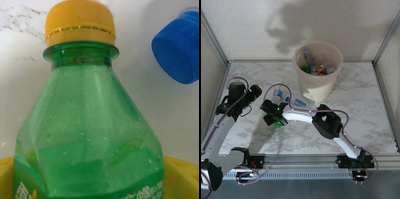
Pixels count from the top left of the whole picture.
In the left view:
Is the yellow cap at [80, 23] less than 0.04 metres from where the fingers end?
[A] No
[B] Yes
[A]
